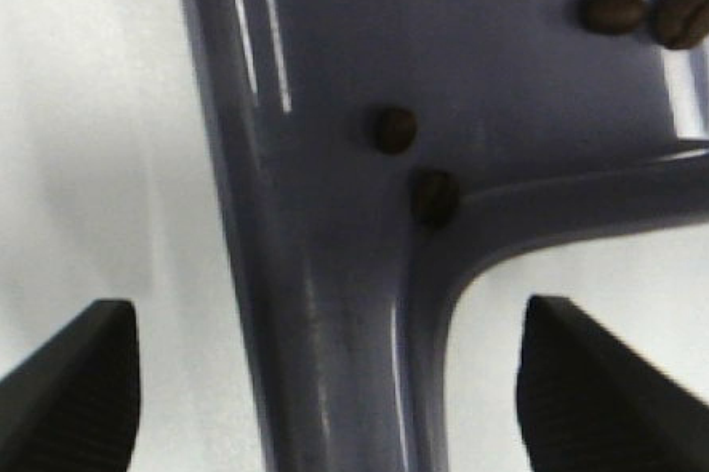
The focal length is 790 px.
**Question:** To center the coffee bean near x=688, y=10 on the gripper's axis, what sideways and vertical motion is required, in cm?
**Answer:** right by 6.0 and up by 4.7

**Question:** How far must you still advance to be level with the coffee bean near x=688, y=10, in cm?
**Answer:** 2.8

